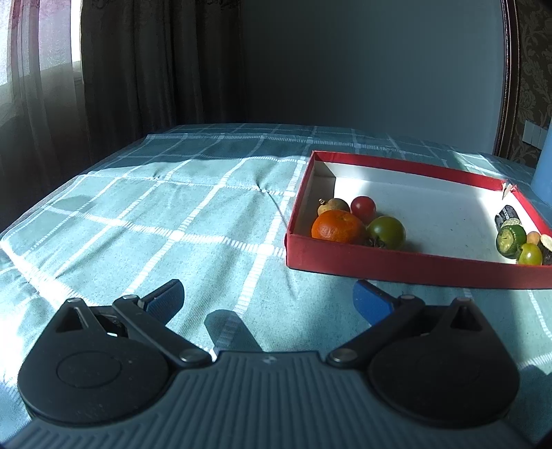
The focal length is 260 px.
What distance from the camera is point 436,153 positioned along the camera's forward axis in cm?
45.7

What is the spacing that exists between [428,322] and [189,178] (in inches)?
12.85

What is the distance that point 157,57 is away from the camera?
0.69m

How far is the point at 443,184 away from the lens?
0.29 m

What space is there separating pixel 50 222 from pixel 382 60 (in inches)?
47.41

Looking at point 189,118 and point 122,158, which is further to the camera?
point 189,118

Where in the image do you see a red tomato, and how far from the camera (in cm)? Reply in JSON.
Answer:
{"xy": [363, 206], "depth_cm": 23.6}

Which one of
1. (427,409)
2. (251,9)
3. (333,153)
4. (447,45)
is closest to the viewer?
(427,409)

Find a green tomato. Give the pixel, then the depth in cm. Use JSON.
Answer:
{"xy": [386, 231], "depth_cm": 18.7}

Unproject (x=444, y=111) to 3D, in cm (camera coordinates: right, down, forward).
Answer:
(74.4, -46.0, 83.7)

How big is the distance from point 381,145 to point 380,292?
1.448ft

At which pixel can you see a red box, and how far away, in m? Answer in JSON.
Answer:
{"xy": [414, 268], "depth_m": 0.165}

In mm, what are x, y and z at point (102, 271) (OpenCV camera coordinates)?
(-149, 46, 191)

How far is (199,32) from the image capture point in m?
0.90

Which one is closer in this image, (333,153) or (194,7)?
(333,153)

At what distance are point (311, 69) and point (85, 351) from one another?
48.99 inches

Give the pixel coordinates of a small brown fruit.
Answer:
(333, 206)

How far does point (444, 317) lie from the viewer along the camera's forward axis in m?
0.07

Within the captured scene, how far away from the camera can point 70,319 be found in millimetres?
69

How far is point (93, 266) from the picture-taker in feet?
0.64

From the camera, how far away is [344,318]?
0.16m
